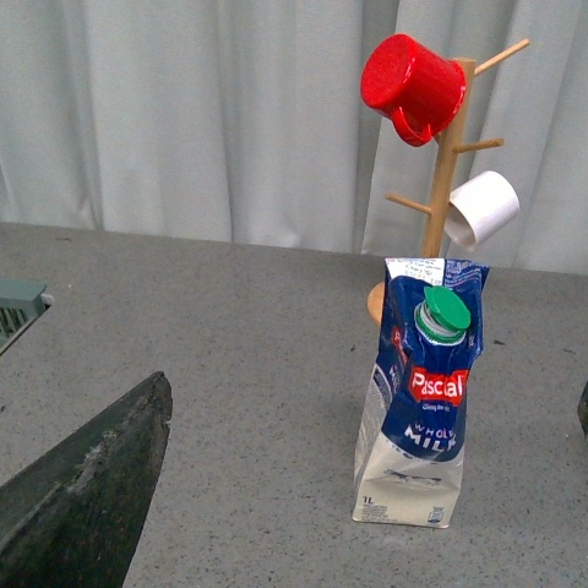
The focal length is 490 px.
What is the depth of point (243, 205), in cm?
72.0
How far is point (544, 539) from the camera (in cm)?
36.9
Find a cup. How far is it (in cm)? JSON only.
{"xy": [409, 85], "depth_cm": 40.6}
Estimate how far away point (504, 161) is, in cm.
62.3
